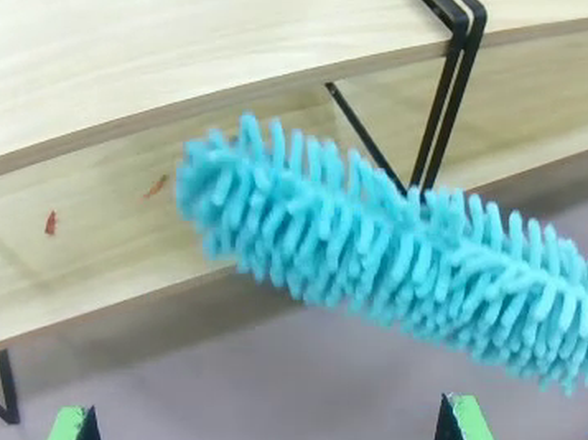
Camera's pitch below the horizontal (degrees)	56
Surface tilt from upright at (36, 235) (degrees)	89
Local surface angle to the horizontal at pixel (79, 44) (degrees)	0
